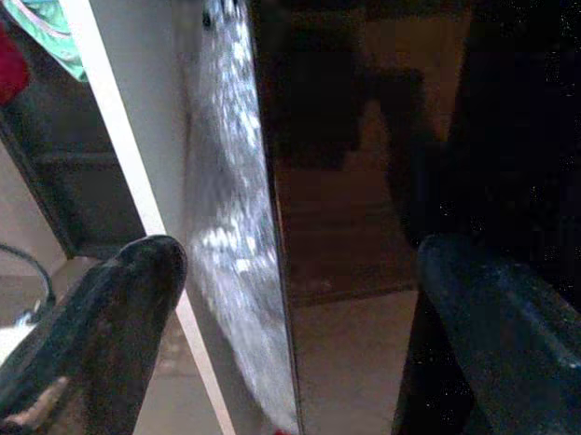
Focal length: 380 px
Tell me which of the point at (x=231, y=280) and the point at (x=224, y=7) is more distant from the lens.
the point at (x=231, y=280)
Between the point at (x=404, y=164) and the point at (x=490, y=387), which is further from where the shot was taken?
the point at (x=404, y=164)
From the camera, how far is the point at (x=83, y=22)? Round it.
22 cm
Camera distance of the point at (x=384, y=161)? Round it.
9 cm
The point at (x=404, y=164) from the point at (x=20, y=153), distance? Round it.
128 cm
